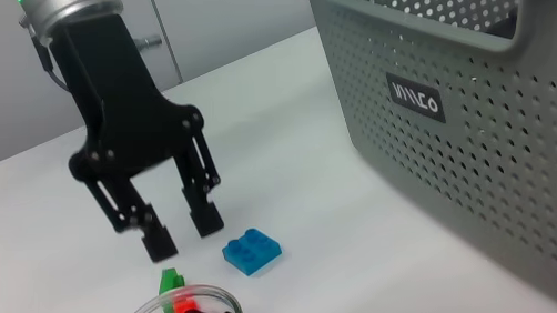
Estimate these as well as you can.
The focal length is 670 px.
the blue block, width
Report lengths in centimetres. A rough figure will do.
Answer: approx. 3 cm
